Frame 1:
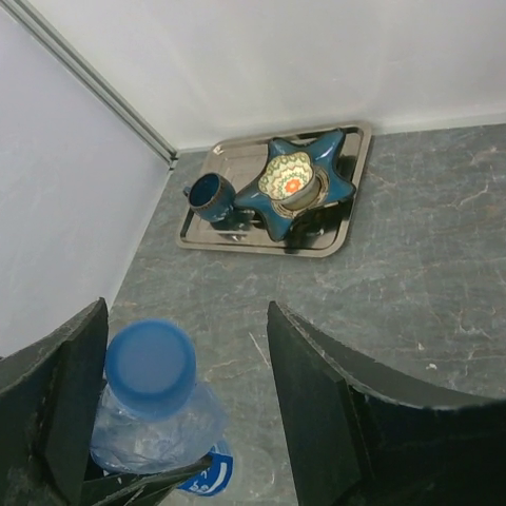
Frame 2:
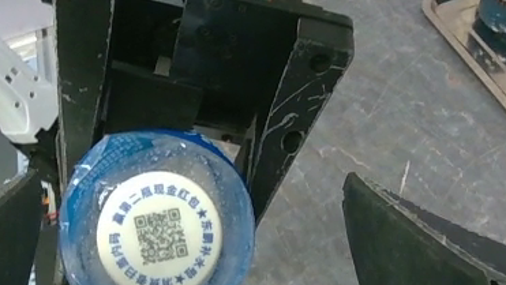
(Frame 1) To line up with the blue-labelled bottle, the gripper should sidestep left.
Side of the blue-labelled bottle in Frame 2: left.
